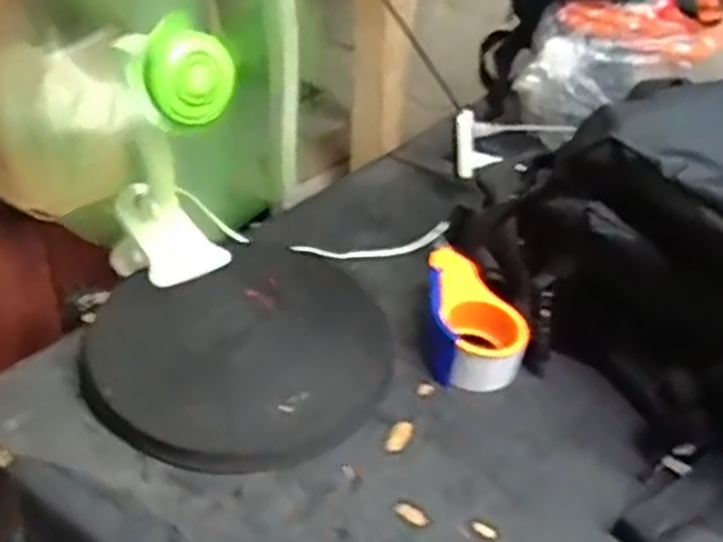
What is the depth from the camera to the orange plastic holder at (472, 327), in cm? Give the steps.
Edge pixels: (450, 245), (451, 386)
Real size across the view ≈ 13.6 cm
Apparent size = √((451 - 450)² + (386 - 245)²) = 141 px
Focal length ≈ 760 px
Distance = focal length × real size / apparent size = 760 × 13.6 / 141 = 73.3 cm
